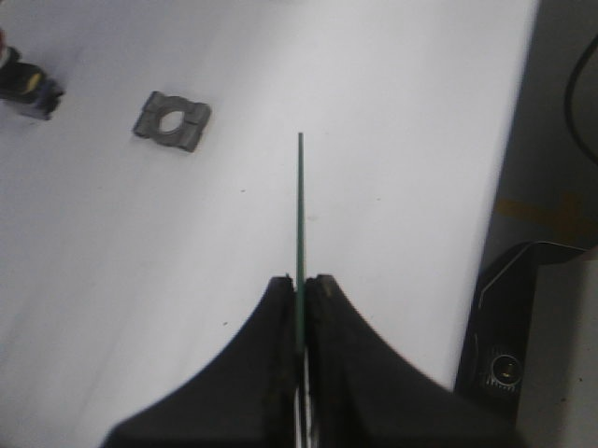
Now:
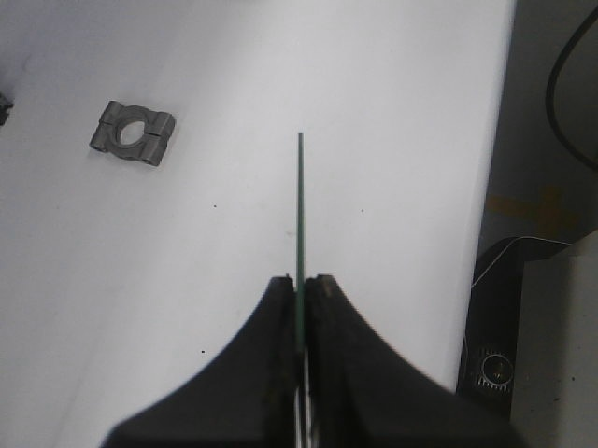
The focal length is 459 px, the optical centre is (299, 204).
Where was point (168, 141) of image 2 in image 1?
[204, 129]
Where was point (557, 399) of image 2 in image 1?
[563, 398]
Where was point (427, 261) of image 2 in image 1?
[438, 249]
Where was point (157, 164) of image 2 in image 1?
[192, 151]
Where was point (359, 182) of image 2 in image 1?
[378, 174]
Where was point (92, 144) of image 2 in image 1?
[134, 130]
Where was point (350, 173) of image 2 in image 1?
[370, 165]
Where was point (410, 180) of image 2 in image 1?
[426, 174]
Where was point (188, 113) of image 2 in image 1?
[223, 104]
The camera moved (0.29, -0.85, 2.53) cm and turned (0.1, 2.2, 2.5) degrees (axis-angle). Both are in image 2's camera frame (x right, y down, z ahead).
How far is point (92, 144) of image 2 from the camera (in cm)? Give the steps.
Match in image 1: (134, 130)
Lens distortion: small
Without the rotation = (134, 130) rotated by (-0.1, -2.2, -2.5) degrees = (111, 137)
Shift in x = 111 - 92 = 19 px
Pixels from centre = 111 - 299 = -188 px
Depth = (focal length × move right - pixels from centre × move ahead) / shift = (459 × 0.29 - (-188) × 2.53) / 19 = (133.11 - (-475.64)) / 19 = 608.75 / 19 = 32.0 cm
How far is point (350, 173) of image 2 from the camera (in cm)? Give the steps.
Match in image 1: (370, 165)
Lens distortion: small
Without the rotation = (370, 165) rotated by (-0.1, -2.2, -2.5) degrees = (350, 163)
Shift in y = 163 - 173 = -10 px
Pixels from centre = 163 - 204 = -41 px
Depth = (focal length × move down - pixels from centre × move ahead) / shift = (459 × (-0.85) - (-41) × 2.53) / (-10) = (-390.15 - (-103.73)) / (-10) = -286.42 / (-10) = 28.6 cm
